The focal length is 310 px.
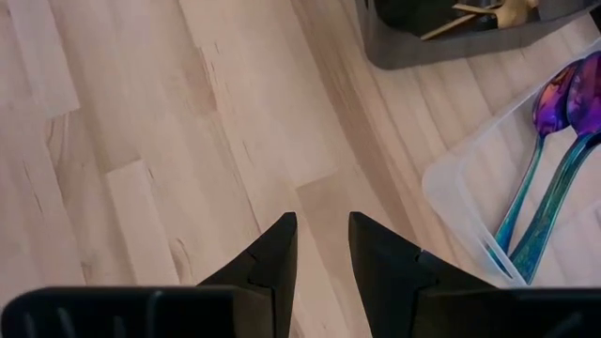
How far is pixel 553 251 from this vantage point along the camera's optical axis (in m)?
0.287

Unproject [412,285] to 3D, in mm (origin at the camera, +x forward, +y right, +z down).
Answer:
(61, 23, 23)

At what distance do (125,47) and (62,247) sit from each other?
0.221m

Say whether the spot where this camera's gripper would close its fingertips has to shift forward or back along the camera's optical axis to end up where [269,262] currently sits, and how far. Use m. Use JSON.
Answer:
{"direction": "back", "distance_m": 0.042}

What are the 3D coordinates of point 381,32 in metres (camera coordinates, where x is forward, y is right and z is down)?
(0.250, 0.069, -0.115)

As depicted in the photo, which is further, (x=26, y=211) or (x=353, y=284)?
(x=26, y=211)

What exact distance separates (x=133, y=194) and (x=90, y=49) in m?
0.171

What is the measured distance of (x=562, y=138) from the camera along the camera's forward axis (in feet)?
0.973

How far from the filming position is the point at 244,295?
0.117ft

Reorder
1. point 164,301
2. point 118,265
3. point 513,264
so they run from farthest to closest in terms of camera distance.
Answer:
point 118,265 > point 513,264 > point 164,301

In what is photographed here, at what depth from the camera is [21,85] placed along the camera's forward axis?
1.086 feet

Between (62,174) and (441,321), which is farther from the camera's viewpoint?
(62,174)

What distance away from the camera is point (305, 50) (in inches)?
12.61

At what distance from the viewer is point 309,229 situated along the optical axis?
11.80 inches

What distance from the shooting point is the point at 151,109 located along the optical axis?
0.321 meters

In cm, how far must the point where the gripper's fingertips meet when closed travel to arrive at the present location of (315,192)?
19.4

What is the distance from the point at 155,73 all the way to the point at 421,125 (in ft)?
0.932

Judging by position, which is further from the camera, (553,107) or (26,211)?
(26,211)

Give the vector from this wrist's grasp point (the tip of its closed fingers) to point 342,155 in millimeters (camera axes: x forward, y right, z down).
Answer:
(197, 34, -34)

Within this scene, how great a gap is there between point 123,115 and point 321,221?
0.776ft

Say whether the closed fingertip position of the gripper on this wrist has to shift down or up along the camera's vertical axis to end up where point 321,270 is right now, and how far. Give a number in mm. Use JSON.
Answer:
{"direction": "down", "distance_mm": 78}

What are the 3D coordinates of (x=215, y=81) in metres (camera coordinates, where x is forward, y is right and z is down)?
(0.321, -0.087, -0.095)

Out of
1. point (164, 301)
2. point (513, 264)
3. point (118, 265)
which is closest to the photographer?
point (164, 301)

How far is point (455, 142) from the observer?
0.993 ft

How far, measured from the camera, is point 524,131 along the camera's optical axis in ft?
0.985

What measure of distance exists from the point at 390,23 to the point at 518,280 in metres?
0.270

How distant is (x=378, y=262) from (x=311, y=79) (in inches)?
10.51
